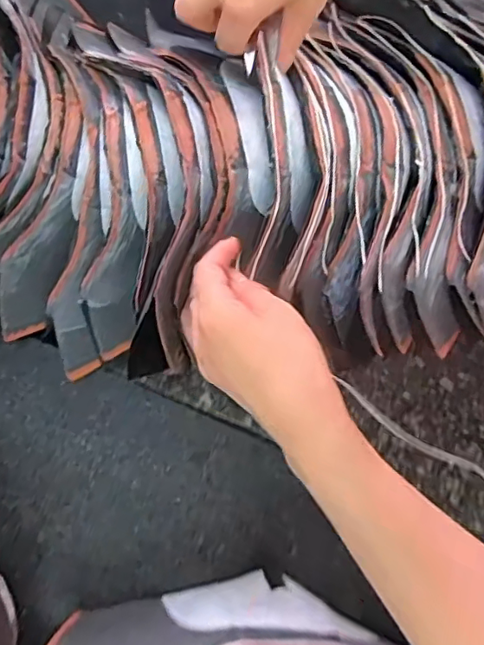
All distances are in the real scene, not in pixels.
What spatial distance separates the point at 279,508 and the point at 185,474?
0.251ft

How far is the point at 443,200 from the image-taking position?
0.417 m

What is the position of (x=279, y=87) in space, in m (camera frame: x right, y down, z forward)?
(0.025, -0.167, 0.363)

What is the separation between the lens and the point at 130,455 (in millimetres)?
458

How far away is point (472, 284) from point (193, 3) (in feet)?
0.941

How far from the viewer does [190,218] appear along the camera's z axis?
1.204ft

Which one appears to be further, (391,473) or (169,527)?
(169,527)

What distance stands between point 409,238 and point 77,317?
263mm

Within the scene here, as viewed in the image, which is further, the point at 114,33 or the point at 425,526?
the point at 114,33

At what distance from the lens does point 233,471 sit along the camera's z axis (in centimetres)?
46.9

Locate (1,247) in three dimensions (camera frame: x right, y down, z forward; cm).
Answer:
(-18.7, -5.9, 39.8)

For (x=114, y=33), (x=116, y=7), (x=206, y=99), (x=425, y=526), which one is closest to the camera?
(x=425, y=526)

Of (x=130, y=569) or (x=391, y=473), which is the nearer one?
(x=391, y=473)

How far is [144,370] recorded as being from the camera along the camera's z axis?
14.85 inches

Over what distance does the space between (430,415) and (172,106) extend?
0.318 metres

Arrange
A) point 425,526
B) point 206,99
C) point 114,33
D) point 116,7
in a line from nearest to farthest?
point 425,526 → point 206,99 → point 114,33 → point 116,7

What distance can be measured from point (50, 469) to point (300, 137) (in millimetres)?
322

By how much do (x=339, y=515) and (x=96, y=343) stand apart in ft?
0.713

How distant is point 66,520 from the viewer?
45.4cm

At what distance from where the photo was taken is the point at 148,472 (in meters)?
0.459

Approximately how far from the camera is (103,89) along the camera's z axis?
395 millimetres

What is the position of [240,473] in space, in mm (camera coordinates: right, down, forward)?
(-6, 111, 469)

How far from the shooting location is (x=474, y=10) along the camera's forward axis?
430 mm
